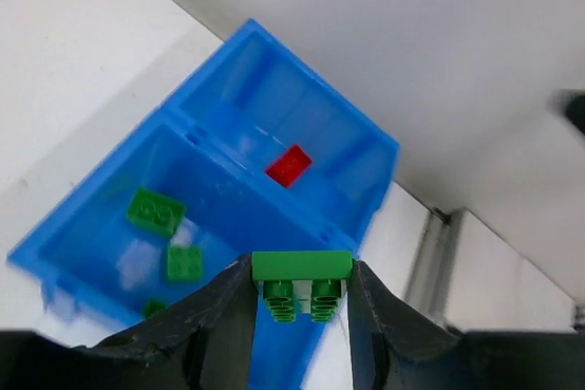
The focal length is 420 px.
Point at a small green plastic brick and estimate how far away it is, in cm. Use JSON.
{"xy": [153, 211], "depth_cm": 37.7}
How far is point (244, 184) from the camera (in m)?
0.339
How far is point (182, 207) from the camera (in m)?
0.393
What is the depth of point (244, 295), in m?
0.117
